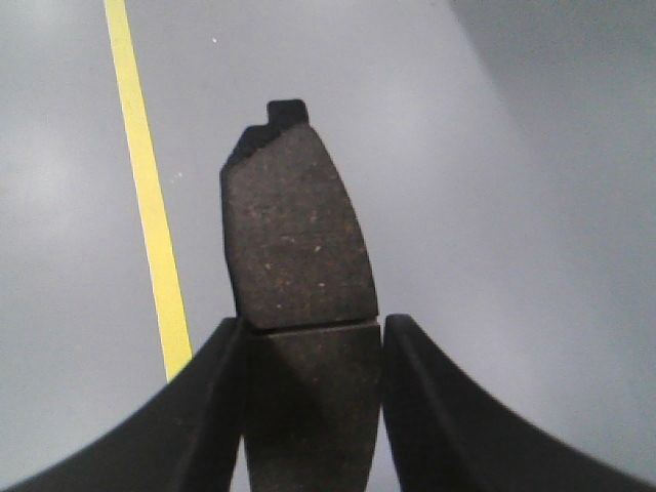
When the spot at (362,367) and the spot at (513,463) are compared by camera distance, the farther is the spot at (362,367).
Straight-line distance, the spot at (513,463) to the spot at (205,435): 4.2 cm.
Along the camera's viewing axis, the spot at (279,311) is 11.5 cm out.
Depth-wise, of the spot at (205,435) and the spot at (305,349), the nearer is the spot at (205,435).
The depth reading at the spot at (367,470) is 12.1 cm.
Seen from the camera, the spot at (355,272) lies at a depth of 11.7 cm.
